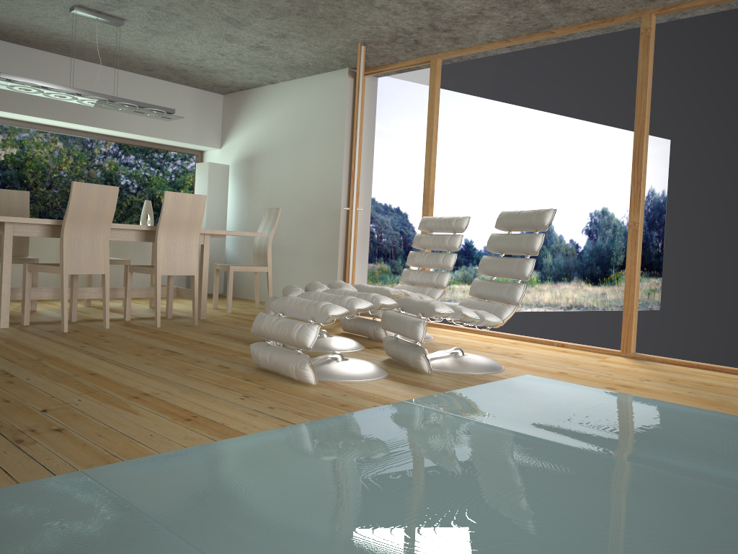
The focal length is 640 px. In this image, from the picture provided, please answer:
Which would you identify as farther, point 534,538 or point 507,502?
point 507,502

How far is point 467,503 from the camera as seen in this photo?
1745 mm

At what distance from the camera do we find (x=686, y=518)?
1727 millimetres

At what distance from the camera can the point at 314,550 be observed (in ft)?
4.71

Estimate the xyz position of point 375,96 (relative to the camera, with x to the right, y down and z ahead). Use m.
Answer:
(0.06, -1.68, 6.65)

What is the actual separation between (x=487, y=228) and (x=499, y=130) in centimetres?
81

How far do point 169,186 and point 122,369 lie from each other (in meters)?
5.00

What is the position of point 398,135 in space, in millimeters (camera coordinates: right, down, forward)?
(997, -4181, 21815)

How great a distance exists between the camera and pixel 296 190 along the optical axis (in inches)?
270

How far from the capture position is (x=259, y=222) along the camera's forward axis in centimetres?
730

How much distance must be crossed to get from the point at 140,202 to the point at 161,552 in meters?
6.74

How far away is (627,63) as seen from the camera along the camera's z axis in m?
4.60

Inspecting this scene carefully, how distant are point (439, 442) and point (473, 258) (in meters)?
3.31

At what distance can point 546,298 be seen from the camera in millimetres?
4989

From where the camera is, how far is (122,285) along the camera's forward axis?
7.05 meters

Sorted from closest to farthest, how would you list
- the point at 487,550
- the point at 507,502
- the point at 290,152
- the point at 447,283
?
the point at 487,550 < the point at 507,502 < the point at 447,283 < the point at 290,152

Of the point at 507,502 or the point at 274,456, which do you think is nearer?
the point at 507,502

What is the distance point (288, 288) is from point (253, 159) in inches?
139

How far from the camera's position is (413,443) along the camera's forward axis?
2253 millimetres

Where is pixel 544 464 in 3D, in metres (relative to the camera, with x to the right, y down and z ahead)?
(0.58, 0.68, 2.11)

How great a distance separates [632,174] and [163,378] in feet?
11.2

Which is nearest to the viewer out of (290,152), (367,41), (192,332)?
(192,332)
